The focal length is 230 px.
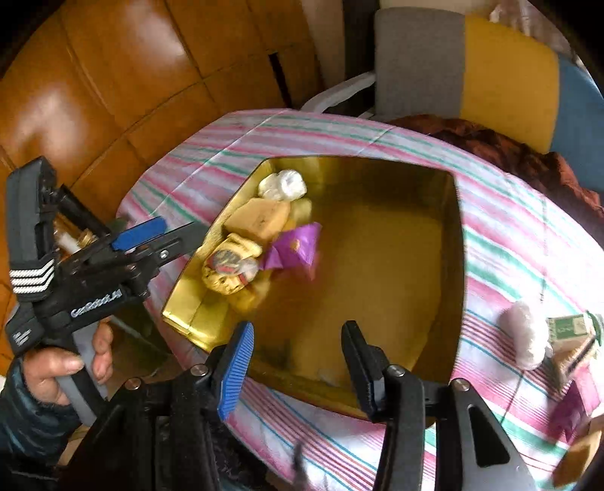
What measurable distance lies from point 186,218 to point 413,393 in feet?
1.399

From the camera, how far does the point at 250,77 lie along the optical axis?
0.770 meters

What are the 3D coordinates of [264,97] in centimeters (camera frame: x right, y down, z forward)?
(-15.0, -77.9, 87.6)

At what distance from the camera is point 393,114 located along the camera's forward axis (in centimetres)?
74.4

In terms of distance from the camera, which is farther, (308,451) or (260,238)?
(260,238)

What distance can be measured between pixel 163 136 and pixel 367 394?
0.961 meters

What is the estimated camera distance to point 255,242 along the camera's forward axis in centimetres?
26.3

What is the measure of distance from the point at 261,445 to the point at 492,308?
0.259 m

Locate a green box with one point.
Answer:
(570, 332)

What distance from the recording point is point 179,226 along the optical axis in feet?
1.257

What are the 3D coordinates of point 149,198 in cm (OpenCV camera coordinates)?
(-39.2, -17.5, 51.3)

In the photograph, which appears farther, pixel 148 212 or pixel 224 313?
pixel 148 212

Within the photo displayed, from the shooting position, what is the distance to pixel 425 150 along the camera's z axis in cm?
31.2

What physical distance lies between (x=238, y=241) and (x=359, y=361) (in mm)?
200

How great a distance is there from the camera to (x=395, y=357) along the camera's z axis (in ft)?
0.591

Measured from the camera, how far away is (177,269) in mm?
321

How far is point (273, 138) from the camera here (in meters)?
0.467
